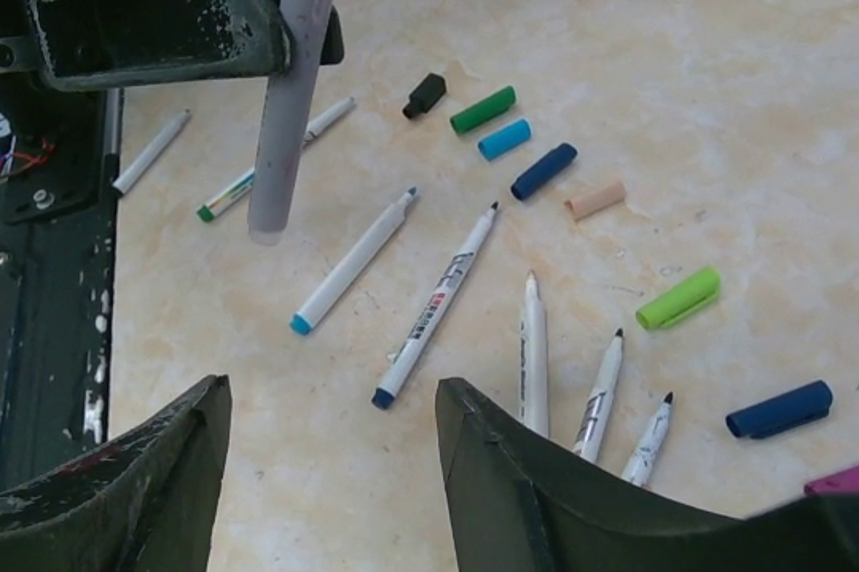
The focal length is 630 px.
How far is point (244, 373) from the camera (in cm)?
34.3
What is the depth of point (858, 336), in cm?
27.7
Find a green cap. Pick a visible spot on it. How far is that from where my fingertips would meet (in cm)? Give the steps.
Where the fingertips would meet: pixel (334, 391), depth ≈ 14.9 cm
Green cap: pixel (698, 289), depth ≈ 29.5 cm
Ahead = object depth - fingertip depth = 29.5 - 14.9 = 14.6 cm
Right of the fingertips ≈ 17.0 cm
Down from the fingertips ≈ -2.8 cm
Total distance = sqrt(ahead^2 + right^2 + down^2) = sqrt(14.6^2 + 17.0^2 + (-2.8)^2) = 22.6 cm
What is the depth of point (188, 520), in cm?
11.0
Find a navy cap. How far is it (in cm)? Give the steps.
Location: (802, 405)
Edges: (731, 433), (833, 394)
Apparent size = sqrt((833 - 731)^2 + (433 - 394)^2) = 109 px
Real size ≈ 4.4 cm
Distance from the camera = focal length * real size / apparent size = 630 * 4.4 / 109 = 25.4 cm
